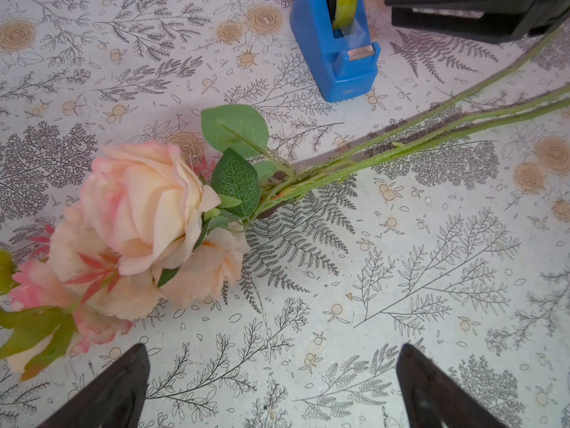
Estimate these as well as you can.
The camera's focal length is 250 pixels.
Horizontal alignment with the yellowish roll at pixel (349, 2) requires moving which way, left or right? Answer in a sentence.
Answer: Measured against the claw, the yellowish roll at pixel (349, 2) lies right.
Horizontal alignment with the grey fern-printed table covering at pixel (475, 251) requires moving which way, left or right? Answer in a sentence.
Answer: Measured against the claw, the grey fern-printed table covering at pixel (475, 251) lies right.
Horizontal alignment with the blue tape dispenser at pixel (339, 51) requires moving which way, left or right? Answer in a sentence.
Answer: Measured against the claw, the blue tape dispenser at pixel (339, 51) lies right.
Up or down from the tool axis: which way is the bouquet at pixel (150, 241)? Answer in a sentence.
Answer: In the gripper's own frame, pointing straight at the bouquet at pixel (150, 241) requires the gripper to move up.
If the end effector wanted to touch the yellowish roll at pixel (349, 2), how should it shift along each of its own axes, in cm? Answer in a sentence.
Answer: Using the gripper's own axes, the move from the fingertips to the yellowish roll at pixel (349, 2) is 6 cm right, 14 cm up and 20 cm forward.
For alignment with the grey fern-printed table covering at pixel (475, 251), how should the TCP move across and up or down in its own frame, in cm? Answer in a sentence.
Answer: The alignment correction needed for the grey fern-printed table covering at pixel (475, 251) in the gripper frame is 17 cm right and 4 cm down.
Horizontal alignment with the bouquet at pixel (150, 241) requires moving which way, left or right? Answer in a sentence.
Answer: Measured against the claw, the bouquet at pixel (150, 241) lies left.
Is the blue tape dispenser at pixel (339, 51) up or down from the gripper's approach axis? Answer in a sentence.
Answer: For pointing at the blue tape dispenser at pixel (339, 51), the required vertical shift in the tool frame is up.
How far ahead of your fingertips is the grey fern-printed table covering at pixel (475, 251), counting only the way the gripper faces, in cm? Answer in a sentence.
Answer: The remaining forward travel before the fingers are even with the grey fern-printed table covering at pixel (475, 251) is 12 cm.
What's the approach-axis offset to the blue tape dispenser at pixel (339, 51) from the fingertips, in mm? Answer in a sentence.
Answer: Along the gripper's pointing direction, the blue tape dispenser at pixel (339, 51) lies ahead of the fingertips by 199 mm.
